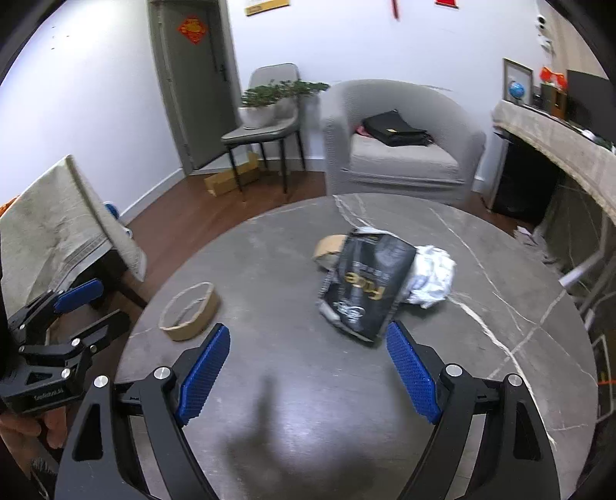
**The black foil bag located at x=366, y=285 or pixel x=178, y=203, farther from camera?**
pixel x=178, y=203

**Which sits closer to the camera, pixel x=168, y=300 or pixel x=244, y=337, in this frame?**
pixel x=244, y=337

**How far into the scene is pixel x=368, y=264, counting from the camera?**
164 mm

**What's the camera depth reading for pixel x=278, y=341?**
172 mm

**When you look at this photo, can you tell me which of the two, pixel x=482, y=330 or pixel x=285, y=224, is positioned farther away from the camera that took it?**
pixel x=285, y=224

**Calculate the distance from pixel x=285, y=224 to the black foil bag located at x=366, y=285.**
151 mm

